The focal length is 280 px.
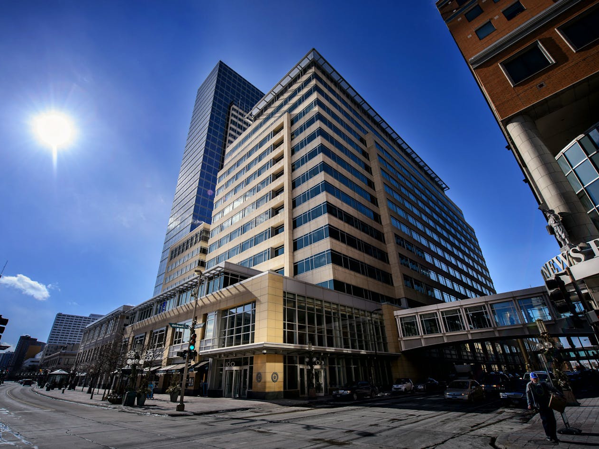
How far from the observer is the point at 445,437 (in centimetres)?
952

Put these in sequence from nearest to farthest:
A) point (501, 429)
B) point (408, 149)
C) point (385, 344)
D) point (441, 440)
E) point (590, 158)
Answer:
point (441, 440), point (501, 429), point (590, 158), point (385, 344), point (408, 149)

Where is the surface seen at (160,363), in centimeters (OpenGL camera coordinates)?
(-1895, -1893, -3788)

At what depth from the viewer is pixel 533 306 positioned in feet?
95.0

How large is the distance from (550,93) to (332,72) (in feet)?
126

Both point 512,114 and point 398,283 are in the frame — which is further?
point 398,283

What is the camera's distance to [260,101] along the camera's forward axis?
5507 centimetres

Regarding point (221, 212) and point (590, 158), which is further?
point (221, 212)

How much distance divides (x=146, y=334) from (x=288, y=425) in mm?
40021

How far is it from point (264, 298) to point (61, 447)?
18.9 meters

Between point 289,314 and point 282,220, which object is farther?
point 282,220

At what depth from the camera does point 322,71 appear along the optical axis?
163 ft

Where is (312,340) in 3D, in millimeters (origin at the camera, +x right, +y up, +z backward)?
(1159, -11404, -28009)

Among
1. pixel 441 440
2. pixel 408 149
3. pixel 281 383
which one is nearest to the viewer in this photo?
pixel 441 440

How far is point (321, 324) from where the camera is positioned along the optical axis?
2943cm

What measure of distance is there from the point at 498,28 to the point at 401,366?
117ft

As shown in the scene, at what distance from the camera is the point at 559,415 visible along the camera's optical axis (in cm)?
1366

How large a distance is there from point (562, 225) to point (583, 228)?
0.88 m

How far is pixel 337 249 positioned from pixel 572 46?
79.5 feet

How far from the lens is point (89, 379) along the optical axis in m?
56.5

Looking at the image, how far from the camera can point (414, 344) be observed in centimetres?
3539

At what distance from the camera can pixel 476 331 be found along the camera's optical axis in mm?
31430

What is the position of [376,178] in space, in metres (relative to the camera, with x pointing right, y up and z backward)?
(12.89, 7.69, -48.29)
